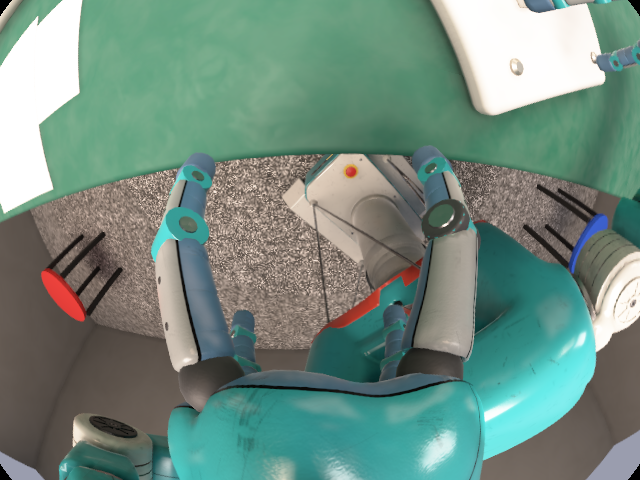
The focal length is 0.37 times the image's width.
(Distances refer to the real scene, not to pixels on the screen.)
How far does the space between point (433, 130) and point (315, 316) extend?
1.386 m

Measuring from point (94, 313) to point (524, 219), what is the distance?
145.15 inches

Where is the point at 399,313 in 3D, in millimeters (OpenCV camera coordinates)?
(52, 48, 143)

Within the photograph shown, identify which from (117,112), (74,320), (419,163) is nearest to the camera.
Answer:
(419,163)

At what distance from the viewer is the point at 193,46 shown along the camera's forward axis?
13.0 centimetres

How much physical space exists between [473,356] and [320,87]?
26.6cm

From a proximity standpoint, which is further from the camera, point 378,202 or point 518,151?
point 378,202

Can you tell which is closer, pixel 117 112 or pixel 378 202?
pixel 117 112

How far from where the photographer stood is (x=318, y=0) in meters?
0.117

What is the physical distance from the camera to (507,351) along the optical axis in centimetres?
13.8

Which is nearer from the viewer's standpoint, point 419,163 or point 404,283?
point 419,163

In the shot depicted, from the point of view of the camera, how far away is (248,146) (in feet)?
0.606

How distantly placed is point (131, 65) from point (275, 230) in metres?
0.966

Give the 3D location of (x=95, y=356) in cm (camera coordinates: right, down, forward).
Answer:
(-211.8, 109.9, 129.3)

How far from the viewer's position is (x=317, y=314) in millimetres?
1421

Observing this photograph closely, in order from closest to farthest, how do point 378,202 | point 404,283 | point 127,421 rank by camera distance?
point 404,283 < point 378,202 < point 127,421

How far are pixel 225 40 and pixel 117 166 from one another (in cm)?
17.1

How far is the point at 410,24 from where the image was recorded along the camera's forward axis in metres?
0.126

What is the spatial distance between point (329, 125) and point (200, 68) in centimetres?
12.4

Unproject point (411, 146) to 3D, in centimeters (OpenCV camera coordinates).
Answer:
(8.2, -8.3, 18.8)

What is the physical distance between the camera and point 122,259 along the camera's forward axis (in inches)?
45.30

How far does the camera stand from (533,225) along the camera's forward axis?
111.6cm

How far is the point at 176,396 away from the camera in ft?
3.971
